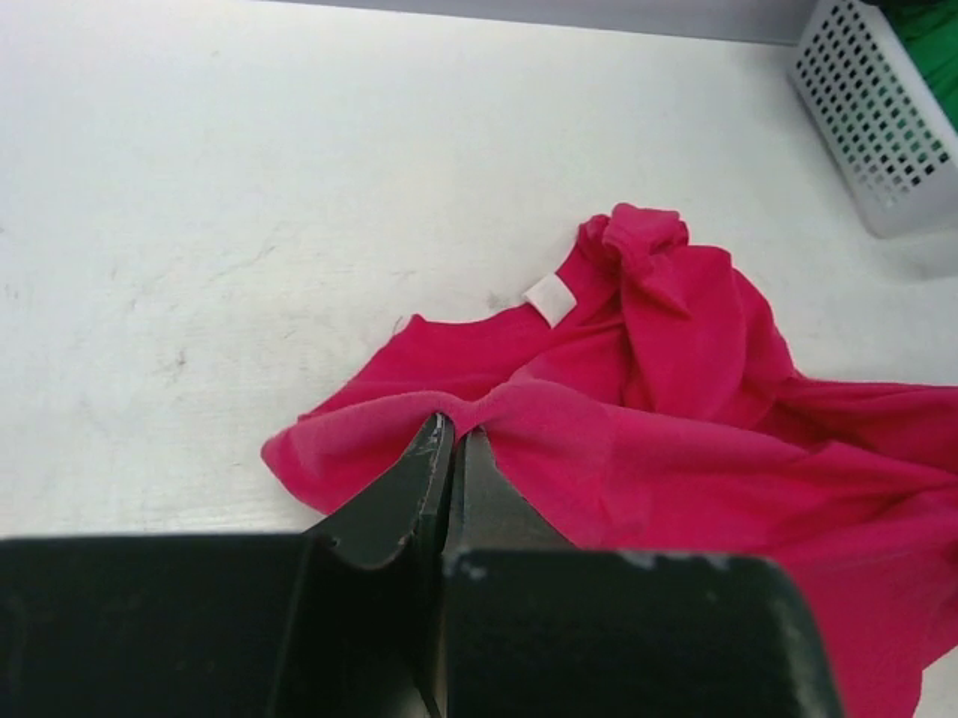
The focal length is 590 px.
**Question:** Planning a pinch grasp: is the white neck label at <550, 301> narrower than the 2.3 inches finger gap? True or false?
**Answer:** True.

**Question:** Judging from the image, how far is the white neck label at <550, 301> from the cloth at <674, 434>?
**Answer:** Measured point to point, the white neck label at <550, 301> and the cloth at <674, 434> are 4.5 inches apart.

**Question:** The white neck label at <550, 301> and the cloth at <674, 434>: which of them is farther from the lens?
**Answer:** Depth comparison of the white neck label at <550, 301> and the cloth at <674, 434>: the farther is the white neck label.

